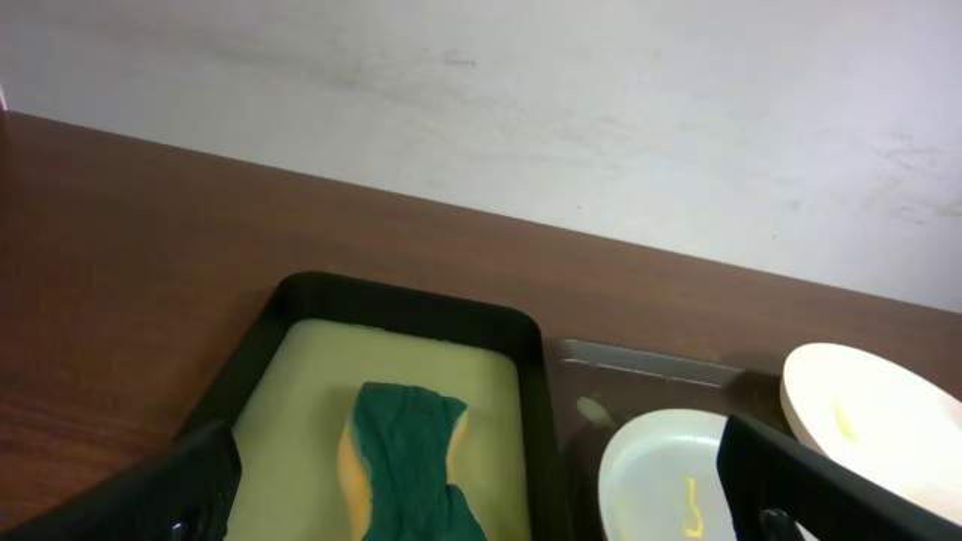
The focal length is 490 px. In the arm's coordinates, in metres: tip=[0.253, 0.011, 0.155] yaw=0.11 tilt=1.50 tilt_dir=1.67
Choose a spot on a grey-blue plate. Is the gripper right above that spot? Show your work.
Grey-blue plate: at (669, 481)
Where the gripper would land: below the picture
Offset right in the picture ≈ 0.162 m
Offset up in the picture ≈ 0.137 m
Picture right, in the arm's axes = (cos(yaw), sin(yaw)) = (cos(0.11), sin(0.11)) = (0.994, 0.110)
Picture up, in the arm's axes = (-sin(yaw), cos(yaw)) = (-0.110, 0.994)
Move = offset right * picture right + offset up * picture up = 0.162 * (0.994, 0.110) + 0.137 * (-0.110, 0.994) = (0.146, 0.154) m
New position = tip + move = (0.253, 0.011) + (0.146, 0.154) = (0.399, 0.165) m
Distance to move = sqrt(0.146^2 + 0.154^2) = 0.212 m
Lined up (within 0.02 m)? 0.212 >= 0.02, so no
